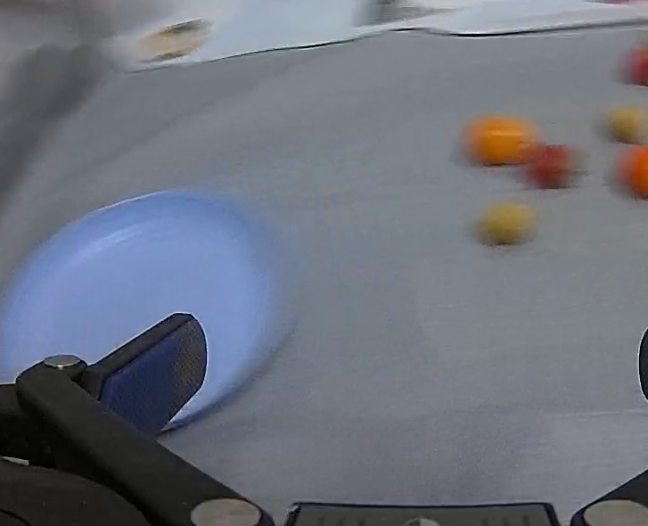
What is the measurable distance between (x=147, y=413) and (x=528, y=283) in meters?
0.292

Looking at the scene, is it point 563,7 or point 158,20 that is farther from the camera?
point 158,20

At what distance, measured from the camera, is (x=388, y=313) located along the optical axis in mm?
374

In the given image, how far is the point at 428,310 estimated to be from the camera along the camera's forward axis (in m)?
0.368

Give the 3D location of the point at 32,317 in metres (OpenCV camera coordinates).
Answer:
(-0.190, 0.040, 0.406)

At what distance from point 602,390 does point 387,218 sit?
7.17 inches

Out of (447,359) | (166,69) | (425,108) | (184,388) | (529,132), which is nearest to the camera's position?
(184,388)

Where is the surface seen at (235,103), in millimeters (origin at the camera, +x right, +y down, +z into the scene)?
(-77, -133, 556)

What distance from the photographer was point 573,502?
0.880ft

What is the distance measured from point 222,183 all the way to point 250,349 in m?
0.170

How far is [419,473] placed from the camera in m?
0.300

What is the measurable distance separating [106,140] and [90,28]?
112 mm

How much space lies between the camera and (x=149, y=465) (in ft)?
0.237

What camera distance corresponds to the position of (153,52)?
65.6 centimetres

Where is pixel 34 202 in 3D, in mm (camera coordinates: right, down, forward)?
(-240, -42, 514)

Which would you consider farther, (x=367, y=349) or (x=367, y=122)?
(x=367, y=122)

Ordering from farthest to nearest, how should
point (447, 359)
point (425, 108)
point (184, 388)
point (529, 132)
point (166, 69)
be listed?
point (166, 69) > point (425, 108) > point (529, 132) > point (447, 359) > point (184, 388)

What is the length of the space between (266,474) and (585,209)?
9.72 inches

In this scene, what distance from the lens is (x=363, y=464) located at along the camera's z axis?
0.311m

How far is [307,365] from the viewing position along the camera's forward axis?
1.184 ft

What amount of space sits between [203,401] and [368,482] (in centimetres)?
9.8

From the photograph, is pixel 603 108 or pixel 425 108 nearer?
pixel 603 108

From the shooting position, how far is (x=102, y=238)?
447mm
